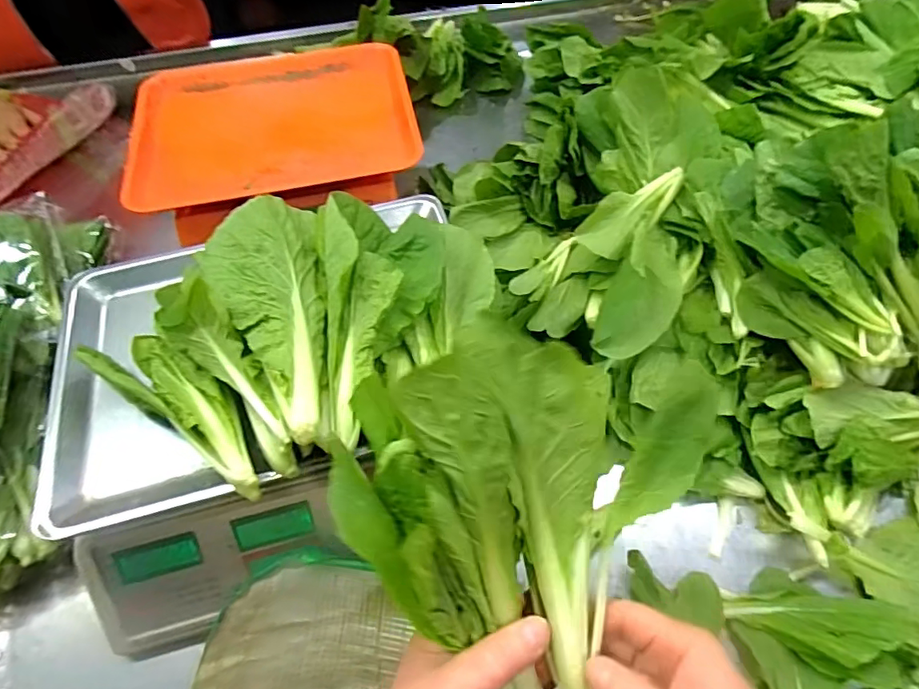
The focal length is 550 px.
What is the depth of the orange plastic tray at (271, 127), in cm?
60.0
